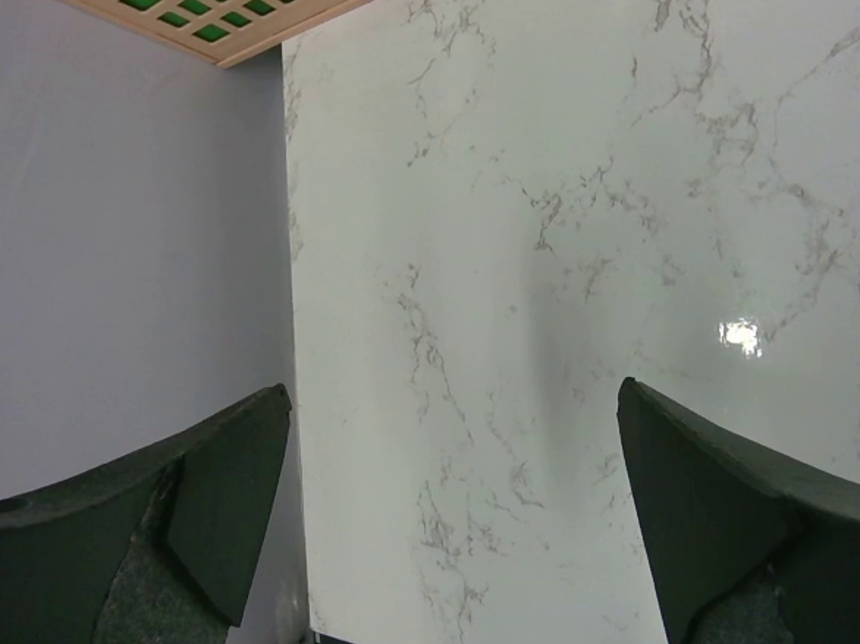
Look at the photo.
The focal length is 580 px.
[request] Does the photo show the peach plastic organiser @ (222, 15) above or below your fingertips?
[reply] above
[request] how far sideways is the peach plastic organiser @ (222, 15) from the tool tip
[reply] left: 13.0 cm
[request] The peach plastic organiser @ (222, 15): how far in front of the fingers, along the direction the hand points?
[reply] 25.6 cm
